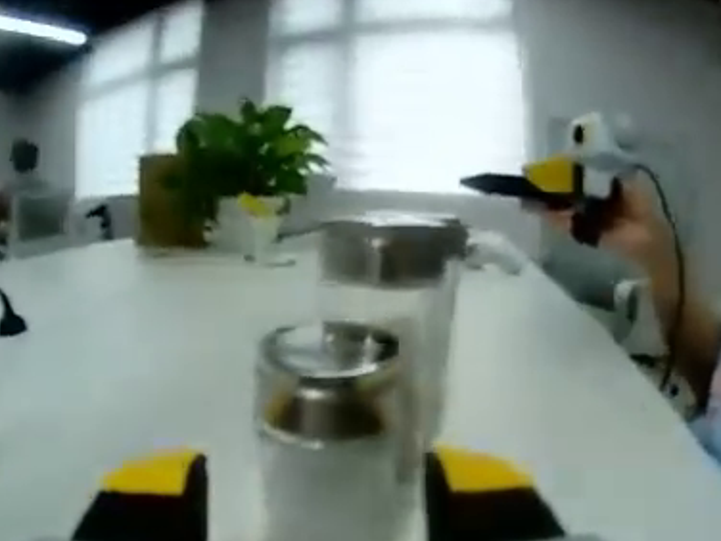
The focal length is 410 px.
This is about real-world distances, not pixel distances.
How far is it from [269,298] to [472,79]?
2210mm

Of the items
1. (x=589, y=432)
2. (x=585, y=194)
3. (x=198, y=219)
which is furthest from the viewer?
(x=198, y=219)

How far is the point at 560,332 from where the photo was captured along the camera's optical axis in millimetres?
397

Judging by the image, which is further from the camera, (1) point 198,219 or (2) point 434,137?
(2) point 434,137

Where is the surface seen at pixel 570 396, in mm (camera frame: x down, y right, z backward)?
(90, 156, -255)

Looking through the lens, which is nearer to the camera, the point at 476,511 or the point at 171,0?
the point at 476,511

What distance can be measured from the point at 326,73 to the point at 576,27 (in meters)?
1.695

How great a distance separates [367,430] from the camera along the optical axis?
0.101 metres

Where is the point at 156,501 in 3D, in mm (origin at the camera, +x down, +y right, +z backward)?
(56, -48, -75)

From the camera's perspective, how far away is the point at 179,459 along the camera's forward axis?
0.313 feet

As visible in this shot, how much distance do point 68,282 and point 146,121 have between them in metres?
3.076

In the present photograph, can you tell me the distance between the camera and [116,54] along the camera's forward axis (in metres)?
2.974

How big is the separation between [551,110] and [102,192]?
12.472ft

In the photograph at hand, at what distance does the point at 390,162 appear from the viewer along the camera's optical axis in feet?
7.898

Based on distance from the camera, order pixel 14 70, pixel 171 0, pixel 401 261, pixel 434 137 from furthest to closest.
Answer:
pixel 14 70 > pixel 171 0 > pixel 434 137 > pixel 401 261

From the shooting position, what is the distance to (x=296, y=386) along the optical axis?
99 mm

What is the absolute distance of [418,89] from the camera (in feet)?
7.504

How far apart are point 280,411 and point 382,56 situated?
2634 mm

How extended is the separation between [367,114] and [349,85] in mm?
236

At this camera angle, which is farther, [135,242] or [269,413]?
[135,242]

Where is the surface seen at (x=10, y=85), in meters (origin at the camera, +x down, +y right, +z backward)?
(-2.454, -4.373, -3.219)

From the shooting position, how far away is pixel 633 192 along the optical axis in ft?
1.091

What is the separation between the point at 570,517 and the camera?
0.138m
